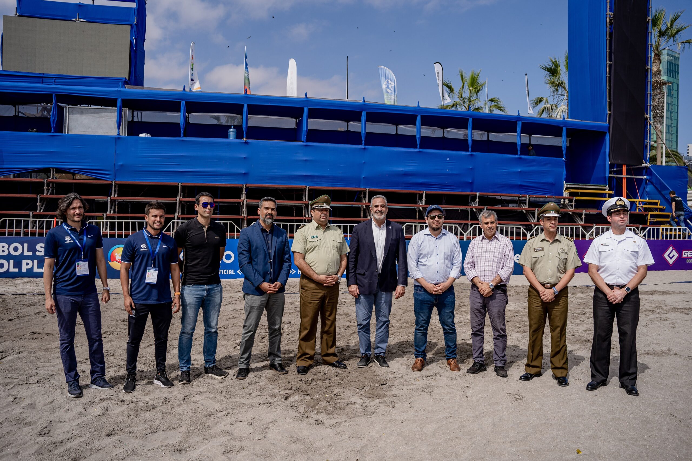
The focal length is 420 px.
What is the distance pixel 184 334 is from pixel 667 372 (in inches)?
218

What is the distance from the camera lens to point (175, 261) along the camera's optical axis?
4.40 m

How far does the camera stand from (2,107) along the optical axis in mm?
16922

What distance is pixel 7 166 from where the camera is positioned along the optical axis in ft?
50.0

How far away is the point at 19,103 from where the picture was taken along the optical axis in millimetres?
16875

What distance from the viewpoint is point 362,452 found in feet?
10.2

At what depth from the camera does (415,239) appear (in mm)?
5082

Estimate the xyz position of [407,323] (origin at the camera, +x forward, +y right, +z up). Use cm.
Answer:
(747, 110, -166)

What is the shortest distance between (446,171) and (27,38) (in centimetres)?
1809

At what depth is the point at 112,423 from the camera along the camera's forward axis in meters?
3.55

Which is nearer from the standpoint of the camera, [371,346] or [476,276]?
[476,276]

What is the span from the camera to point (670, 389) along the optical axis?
4.36m

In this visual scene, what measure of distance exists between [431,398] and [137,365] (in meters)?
3.48

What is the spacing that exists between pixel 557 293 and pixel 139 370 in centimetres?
478

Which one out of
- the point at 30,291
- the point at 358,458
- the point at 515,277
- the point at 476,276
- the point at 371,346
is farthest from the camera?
the point at 515,277

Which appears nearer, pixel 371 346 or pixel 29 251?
pixel 371 346

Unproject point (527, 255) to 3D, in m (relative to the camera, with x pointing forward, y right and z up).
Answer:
(4.71, 2.05, -0.28)

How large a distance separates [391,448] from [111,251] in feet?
34.1

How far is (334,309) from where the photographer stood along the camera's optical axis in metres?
4.98

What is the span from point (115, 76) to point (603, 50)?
2159 cm

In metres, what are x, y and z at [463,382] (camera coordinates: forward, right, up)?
(4.57, 1.28, -1.67)

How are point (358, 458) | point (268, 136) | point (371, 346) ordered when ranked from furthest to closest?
1. point (268, 136)
2. point (371, 346)
3. point (358, 458)

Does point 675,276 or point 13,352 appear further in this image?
point 675,276
